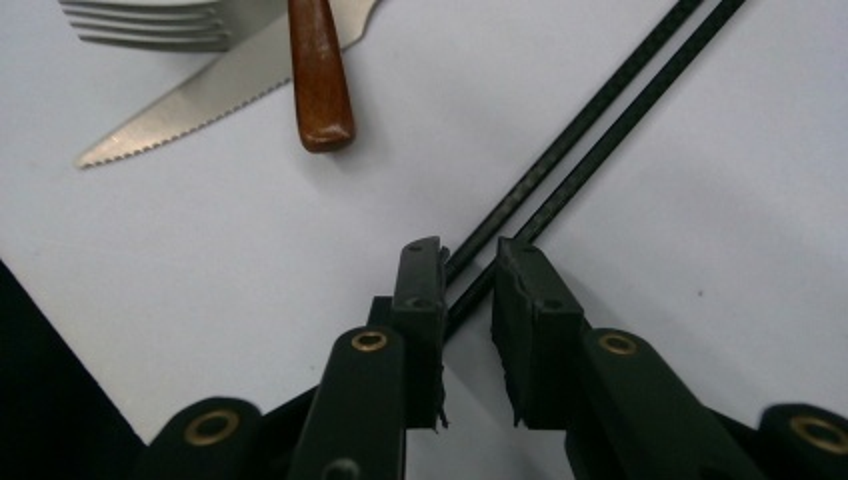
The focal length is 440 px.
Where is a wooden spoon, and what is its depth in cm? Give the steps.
Position in the image: (319, 69)
Opposite edges: (294, 78), (342, 71)
Size in pixels = √((342 - 294)² + (78 - 71)²) = 49 px
True size ≈ 1.4 cm
Distance from the camera = focal length · true size / size in pixels = 440 · 1.4 / 49 = 12.6 cm
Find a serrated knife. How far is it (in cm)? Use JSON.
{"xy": [189, 111], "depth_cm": 13.8}
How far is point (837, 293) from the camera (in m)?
0.108
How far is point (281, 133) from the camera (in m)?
0.133
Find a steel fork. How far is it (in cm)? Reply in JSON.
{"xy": [151, 27], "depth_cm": 13.5}
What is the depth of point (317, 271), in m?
0.120
